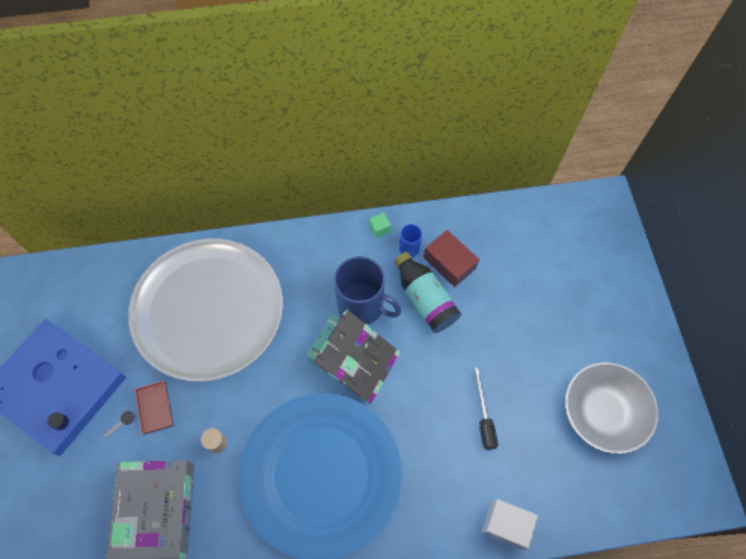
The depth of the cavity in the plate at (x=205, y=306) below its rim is 0.8 in.
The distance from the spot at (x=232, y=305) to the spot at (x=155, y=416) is 8.6 in.
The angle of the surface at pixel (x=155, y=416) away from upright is 90°.
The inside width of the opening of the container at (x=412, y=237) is 1.4 in.
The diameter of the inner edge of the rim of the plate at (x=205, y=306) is 9.9 in.
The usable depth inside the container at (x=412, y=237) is 2.1 in.
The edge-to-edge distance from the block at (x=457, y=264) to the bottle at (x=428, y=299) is 0.8 in.
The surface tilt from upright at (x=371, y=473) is 76°.
